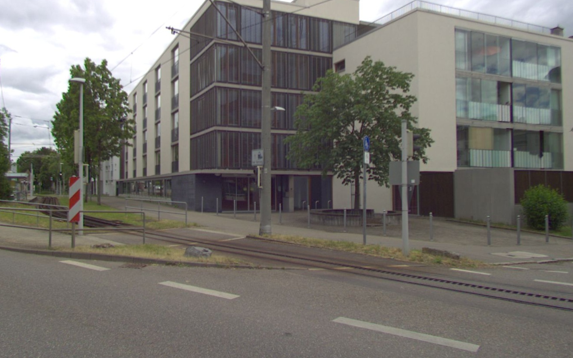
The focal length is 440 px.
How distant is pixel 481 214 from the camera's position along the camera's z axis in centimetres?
2128

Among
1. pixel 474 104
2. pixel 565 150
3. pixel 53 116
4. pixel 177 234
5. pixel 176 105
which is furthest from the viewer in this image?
pixel 53 116

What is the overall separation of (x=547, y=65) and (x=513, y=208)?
48.0 feet

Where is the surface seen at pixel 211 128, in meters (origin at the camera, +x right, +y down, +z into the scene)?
(-4.85, -3.12, 27.38)

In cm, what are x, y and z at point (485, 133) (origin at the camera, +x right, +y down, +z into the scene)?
(1143, -262, 2707)

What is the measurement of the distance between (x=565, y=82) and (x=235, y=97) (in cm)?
2141

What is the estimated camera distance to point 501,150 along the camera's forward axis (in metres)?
27.8

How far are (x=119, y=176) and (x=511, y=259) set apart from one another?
58.1m

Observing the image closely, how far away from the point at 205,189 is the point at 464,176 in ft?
46.1

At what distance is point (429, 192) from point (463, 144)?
4.50m

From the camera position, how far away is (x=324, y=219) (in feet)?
64.6

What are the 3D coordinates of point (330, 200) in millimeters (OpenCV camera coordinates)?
(2940, 1453, 31169)

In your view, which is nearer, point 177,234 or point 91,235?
point 91,235

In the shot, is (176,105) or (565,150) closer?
(565,150)

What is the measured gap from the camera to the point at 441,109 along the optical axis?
993 inches

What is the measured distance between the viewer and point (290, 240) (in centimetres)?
1248

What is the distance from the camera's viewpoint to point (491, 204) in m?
20.8

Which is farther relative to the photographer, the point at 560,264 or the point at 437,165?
the point at 437,165

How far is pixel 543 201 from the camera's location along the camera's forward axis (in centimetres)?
1888

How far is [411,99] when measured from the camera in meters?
20.5

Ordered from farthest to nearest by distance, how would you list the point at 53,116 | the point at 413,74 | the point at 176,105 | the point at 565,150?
the point at 53,116, the point at 176,105, the point at 565,150, the point at 413,74

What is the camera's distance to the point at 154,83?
42.3 metres

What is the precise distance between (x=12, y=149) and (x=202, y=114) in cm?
1699
